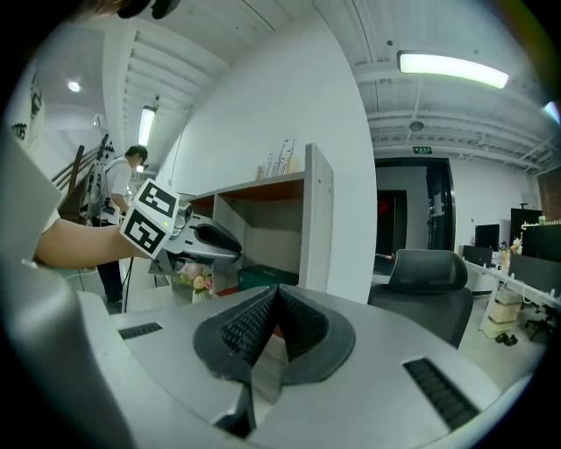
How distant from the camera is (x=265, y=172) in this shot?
1.023 ft

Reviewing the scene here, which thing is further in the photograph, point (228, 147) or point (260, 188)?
point (228, 147)

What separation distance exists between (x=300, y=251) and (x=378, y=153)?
2982 mm

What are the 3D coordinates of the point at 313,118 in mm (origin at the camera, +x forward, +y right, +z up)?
(330, 98, 308)

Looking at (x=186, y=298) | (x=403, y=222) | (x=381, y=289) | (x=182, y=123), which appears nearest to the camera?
(x=381, y=289)

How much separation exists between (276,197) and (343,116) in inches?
11.42

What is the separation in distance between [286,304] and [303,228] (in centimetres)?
10.9

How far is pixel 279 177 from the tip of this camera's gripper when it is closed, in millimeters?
165

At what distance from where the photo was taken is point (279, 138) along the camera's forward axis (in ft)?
1.314

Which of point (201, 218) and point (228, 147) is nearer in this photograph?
point (201, 218)

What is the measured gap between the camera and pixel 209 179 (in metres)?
0.676

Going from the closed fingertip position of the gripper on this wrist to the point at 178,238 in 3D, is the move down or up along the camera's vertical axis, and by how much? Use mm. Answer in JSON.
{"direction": "up", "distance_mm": 29}

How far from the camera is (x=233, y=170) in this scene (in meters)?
0.537

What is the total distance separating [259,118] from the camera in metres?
0.470

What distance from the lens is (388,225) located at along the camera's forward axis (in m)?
2.615

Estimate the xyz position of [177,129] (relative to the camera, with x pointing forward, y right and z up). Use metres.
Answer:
(1.747, -1.871, 1.688)

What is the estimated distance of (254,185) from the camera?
0.245 metres

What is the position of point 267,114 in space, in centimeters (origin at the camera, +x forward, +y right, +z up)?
(44.2, -5.0, 43.0)

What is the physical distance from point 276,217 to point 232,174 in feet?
1.044

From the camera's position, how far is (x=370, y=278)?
24.0 cm

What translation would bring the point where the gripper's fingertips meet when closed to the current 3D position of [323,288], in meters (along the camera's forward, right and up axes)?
(0.153, 0.100, -0.089)

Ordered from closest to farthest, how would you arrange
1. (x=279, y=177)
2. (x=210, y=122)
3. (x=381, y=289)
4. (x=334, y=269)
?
(x=279, y=177) → (x=334, y=269) → (x=381, y=289) → (x=210, y=122)

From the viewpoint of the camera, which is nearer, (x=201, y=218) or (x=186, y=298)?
(x=201, y=218)

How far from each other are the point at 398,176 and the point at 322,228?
3590 millimetres

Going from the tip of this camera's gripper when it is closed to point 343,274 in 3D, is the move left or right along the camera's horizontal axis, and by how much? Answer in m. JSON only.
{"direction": "right", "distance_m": 0.150}

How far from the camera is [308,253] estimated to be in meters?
0.178

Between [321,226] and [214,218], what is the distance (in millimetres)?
268
